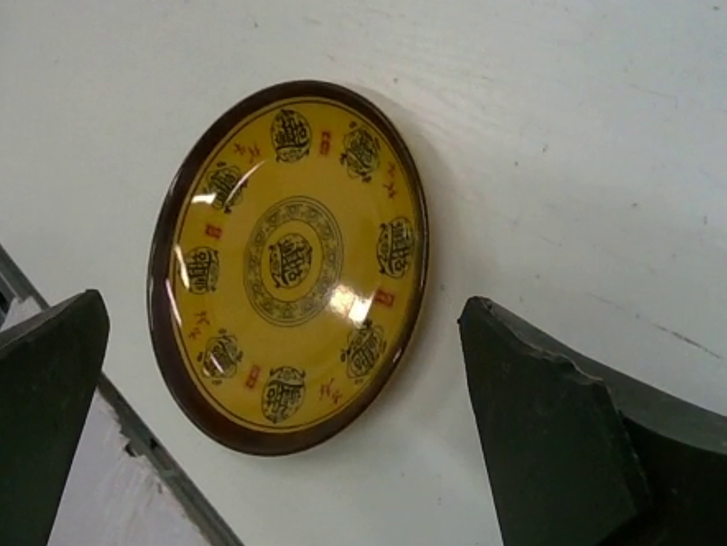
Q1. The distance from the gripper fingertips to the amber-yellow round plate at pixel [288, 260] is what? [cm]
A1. Approximately 12.2 centimetres.

